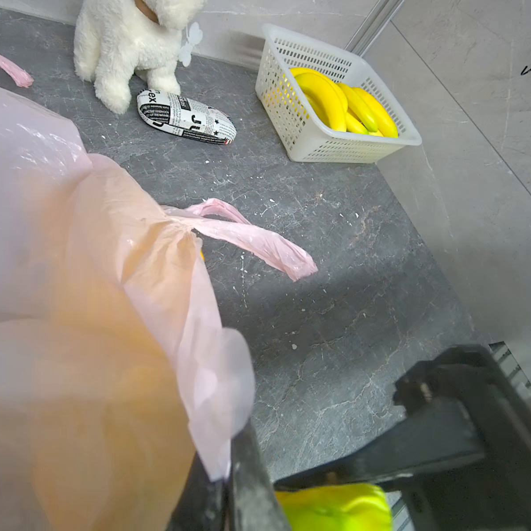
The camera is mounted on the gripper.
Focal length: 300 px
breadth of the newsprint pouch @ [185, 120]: 57 mm
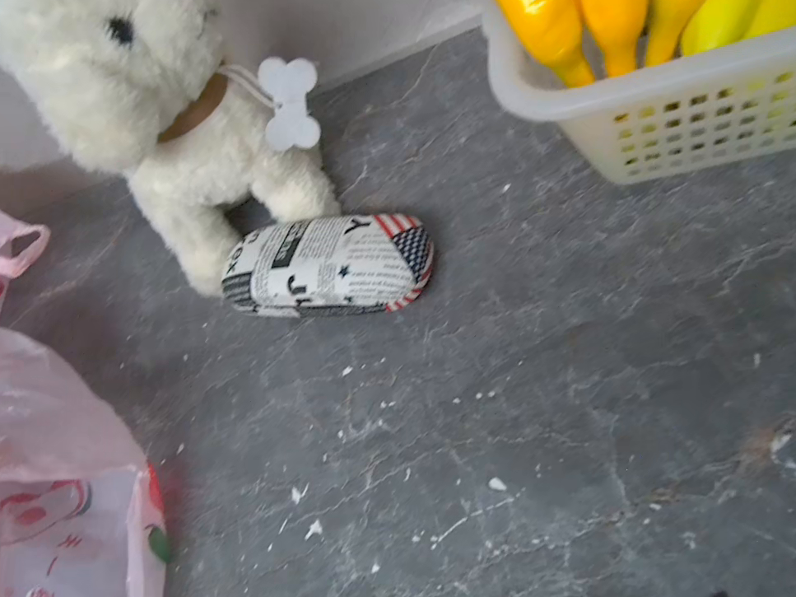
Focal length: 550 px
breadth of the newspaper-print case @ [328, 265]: 62 mm
